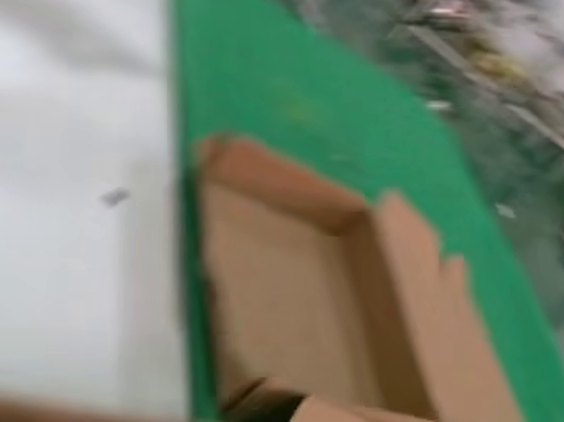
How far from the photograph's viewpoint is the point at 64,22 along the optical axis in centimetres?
58.8

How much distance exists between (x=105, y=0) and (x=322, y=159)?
30.6 cm

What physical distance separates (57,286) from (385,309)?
297 millimetres

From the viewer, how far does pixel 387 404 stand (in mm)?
519

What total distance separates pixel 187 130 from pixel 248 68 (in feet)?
0.675

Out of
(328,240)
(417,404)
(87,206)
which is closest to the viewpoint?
(87,206)

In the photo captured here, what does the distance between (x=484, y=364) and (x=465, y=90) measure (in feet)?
14.521

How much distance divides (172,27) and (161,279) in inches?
15.05

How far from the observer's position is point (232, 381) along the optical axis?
0.385 m

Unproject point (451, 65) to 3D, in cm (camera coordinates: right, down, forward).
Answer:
(135.9, -116.3, 488.0)

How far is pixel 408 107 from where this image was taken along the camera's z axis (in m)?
1.064

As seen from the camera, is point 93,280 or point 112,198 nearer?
point 93,280

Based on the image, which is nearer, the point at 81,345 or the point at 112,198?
the point at 81,345

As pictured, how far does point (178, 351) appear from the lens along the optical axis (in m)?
0.425

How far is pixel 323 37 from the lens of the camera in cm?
101.3

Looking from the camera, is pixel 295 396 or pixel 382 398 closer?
pixel 295 396

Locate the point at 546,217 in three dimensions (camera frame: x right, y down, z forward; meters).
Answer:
(1.750, 0.042, 4.039)

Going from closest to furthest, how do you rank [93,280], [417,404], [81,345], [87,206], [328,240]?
[81,345], [93,280], [87,206], [417,404], [328,240]

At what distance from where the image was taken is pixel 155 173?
53.2 centimetres

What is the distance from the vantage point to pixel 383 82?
105.8 cm

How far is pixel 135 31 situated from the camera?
0.665 m

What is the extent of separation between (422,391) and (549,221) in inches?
153.04

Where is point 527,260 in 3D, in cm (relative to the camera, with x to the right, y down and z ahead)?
(135.6, 27.4, 336.4)
